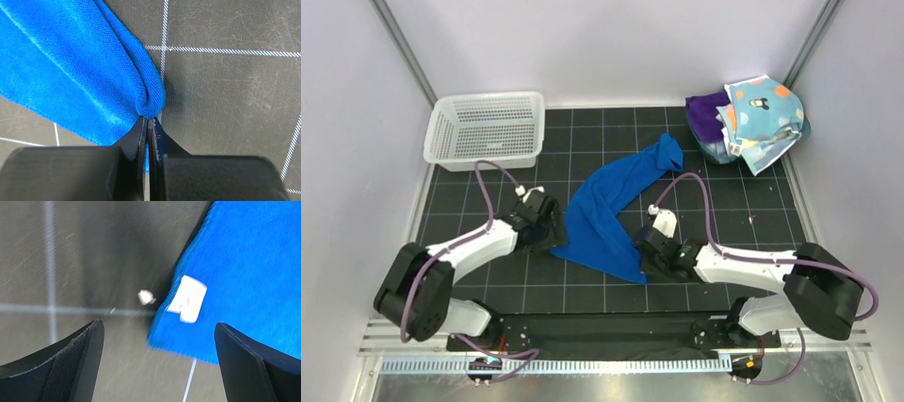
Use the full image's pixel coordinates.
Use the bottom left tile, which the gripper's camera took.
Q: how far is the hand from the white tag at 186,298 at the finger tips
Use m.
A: around 0.028 m
